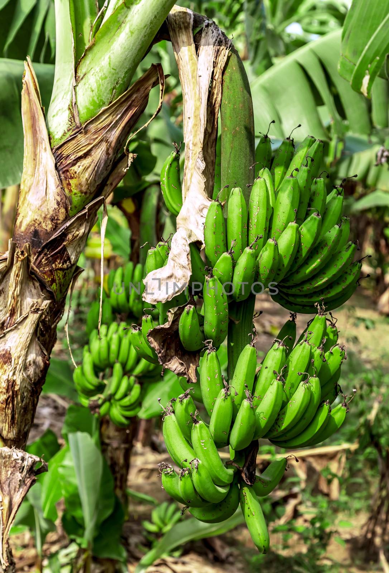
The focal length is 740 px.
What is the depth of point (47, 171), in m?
1.639
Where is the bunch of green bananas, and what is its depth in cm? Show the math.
Pixel: (251, 419)
Edge pixels: (182, 501), (335, 324)
Span in pixels = √((335 − 182)² + (501 − 324)²) = 234 px
True span ≈ 49.6 cm
Distance from the camera = focal length × true span ÷ span in pixels = 740 × 49.6 ÷ 234 = 156.9 cm
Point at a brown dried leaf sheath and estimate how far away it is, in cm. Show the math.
Pixel: (196, 144)
Edge pixels: (177, 293), (205, 22)
Span in pixels = √((205 − 177)² + (293 − 22)²) = 272 px
True span ≈ 59.2 cm
Distance from the camera = focal length × true span ÷ span in pixels = 740 × 59.2 ÷ 272 = 161.1 cm
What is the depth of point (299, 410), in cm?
155.0
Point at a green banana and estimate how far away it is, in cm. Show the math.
Pixel: (210, 378)
Edge pixels: (210, 415), (211, 344)
Span in pixels = √((211 − 210)² + (415 − 344)²) = 71 px
True span ≈ 14.9 cm
Distance from the camera = focal length × true span ÷ span in pixels = 740 × 14.9 ÷ 71 = 155.3 cm
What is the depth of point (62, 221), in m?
1.639
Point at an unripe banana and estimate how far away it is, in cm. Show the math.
Pixel: (243, 375)
Edge pixels: (234, 418), (253, 337)
Span in pixels = √((253 − 234)² + (418 − 337)²) = 83 px
True span ≈ 17.4 cm
Distance from the camera = focal length × true span ÷ span in pixels = 740 × 17.4 ÷ 83 = 155.1 cm
